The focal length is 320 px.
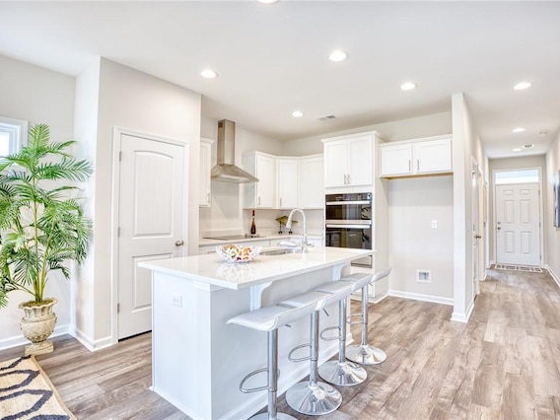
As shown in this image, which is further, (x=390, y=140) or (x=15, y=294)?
(x=390, y=140)

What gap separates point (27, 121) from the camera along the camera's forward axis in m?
2.99

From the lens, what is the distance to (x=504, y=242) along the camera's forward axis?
7.61 meters

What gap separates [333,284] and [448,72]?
2.41 meters

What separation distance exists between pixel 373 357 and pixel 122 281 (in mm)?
2386

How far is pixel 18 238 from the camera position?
8.33ft

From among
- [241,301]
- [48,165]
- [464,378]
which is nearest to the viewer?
[241,301]

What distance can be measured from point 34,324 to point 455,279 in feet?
13.9

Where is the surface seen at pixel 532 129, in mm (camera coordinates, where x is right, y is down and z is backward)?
(4150, -1317, -5067)

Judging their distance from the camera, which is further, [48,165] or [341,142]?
[341,142]

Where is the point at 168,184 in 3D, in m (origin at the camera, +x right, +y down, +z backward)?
(-1.19, -0.27, -3.39)

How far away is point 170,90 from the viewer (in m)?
3.43

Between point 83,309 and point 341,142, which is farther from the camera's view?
point 341,142

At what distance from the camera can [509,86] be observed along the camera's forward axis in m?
3.39

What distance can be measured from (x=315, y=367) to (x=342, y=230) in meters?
2.69

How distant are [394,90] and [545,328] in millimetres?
3090

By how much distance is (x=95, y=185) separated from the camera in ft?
9.49

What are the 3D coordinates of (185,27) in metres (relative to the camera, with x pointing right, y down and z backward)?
(-0.72, -1.40, -2.43)

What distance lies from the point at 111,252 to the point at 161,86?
5.81 feet

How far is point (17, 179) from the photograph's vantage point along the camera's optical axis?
2740mm

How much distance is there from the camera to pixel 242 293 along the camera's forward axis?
197 cm

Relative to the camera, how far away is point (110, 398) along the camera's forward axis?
6.93ft

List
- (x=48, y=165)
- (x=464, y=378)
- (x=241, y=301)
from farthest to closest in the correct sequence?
(x=48, y=165)
(x=464, y=378)
(x=241, y=301)
